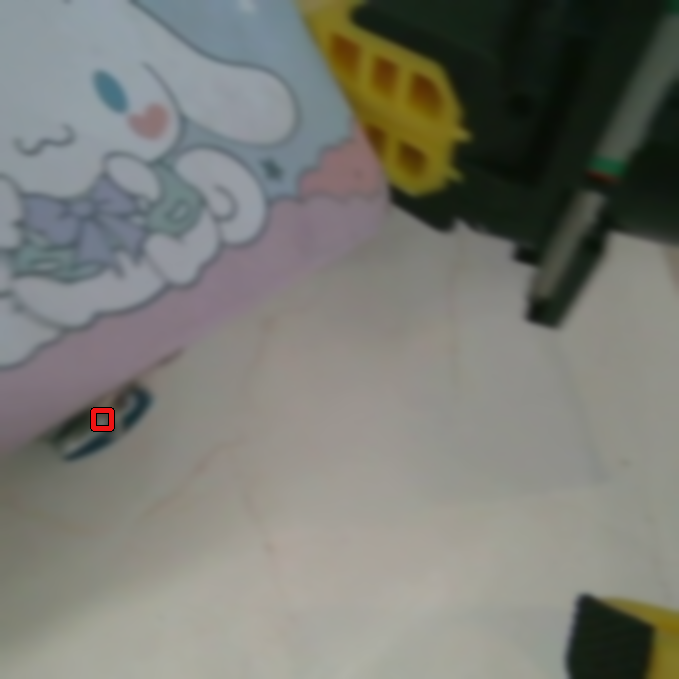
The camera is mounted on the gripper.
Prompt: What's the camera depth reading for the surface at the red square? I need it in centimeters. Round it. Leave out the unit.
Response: 17

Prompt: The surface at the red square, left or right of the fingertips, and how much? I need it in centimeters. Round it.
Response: left by 4

